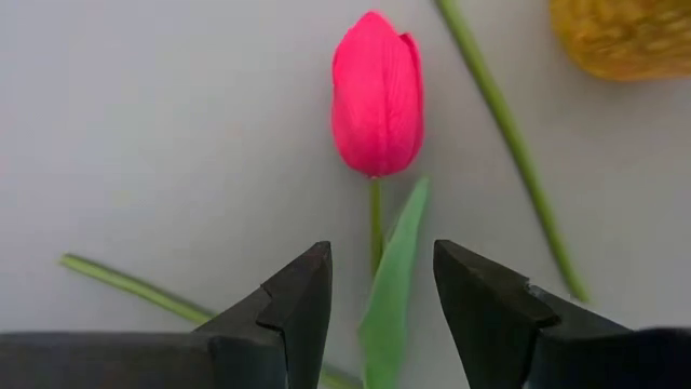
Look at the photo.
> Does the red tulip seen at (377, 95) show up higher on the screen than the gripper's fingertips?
yep
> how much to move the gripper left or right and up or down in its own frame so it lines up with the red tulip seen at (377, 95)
0.2 centimetres left, then 4.9 centimetres up
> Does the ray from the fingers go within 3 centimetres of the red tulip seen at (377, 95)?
nope
